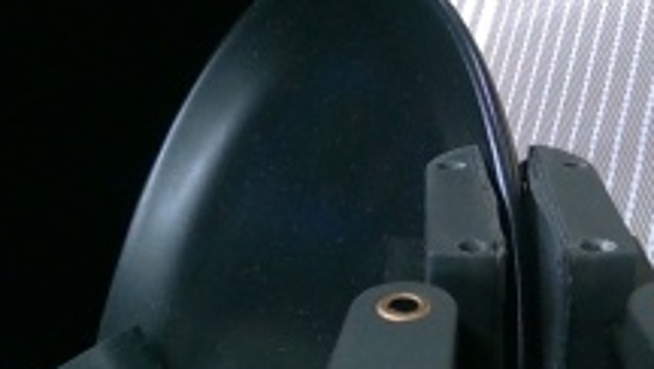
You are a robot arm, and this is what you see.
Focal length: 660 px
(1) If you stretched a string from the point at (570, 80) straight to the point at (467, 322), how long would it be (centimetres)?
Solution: 24.1
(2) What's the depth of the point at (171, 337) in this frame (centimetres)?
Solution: 23.9
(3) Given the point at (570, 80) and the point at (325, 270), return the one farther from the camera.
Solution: point at (570, 80)
